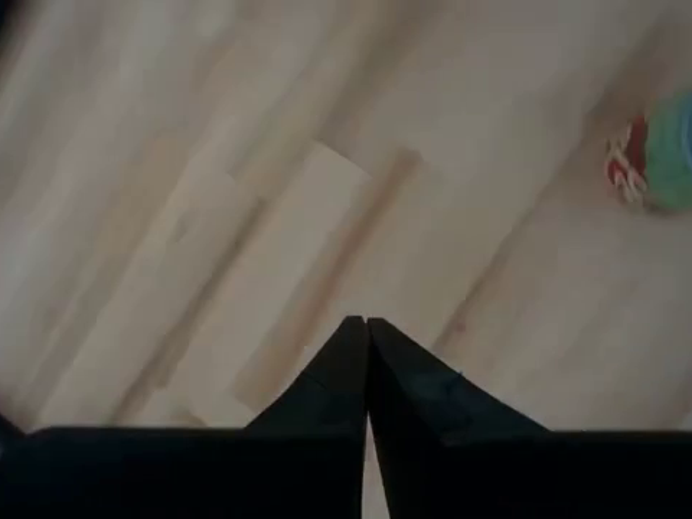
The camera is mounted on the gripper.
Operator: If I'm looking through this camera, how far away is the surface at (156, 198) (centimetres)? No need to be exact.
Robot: 33
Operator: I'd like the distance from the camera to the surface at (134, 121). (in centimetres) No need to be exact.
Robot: 33
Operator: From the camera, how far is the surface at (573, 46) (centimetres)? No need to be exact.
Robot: 28
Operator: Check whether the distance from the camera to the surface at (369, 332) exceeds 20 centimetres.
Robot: no
